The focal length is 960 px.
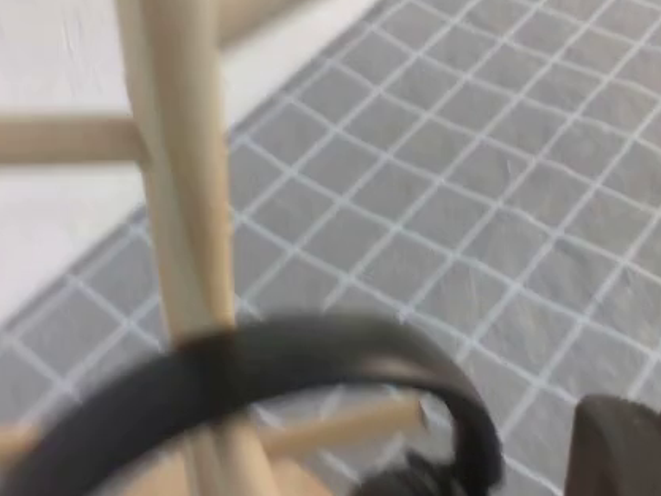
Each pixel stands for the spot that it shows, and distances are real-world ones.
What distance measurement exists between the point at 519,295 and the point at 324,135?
0.164 meters

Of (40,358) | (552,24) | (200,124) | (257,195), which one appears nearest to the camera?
(200,124)

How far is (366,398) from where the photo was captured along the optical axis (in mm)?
471

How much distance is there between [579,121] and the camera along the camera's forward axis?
1.956 ft

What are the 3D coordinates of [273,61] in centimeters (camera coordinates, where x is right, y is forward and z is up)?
(-3.7, 61.7, 12.0)

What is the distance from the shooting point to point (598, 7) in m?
0.673

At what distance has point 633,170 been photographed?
0.567 meters

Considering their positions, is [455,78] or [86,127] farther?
[455,78]

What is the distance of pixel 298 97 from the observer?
0.619 meters

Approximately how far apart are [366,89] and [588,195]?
0.157 metres

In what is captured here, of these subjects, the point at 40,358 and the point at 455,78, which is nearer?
the point at 40,358

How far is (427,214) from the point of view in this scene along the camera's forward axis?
1.793 ft

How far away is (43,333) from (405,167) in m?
0.229

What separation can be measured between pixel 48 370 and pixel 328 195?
0.188 metres

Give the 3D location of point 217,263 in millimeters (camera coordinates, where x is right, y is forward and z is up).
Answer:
(-30, 251, -4)

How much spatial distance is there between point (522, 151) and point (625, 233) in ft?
0.265

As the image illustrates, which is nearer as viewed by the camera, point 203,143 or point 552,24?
point 203,143

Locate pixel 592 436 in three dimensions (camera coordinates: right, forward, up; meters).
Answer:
(0.029, 0.109, -0.021)

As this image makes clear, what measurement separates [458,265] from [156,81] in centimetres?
33.5

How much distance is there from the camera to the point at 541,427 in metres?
0.457

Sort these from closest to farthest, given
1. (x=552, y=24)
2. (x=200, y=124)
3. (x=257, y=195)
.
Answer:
1. (x=200, y=124)
2. (x=257, y=195)
3. (x=552, y=24)

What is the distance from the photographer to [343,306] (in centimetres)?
50.6

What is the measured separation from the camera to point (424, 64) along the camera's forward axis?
63.7 cm
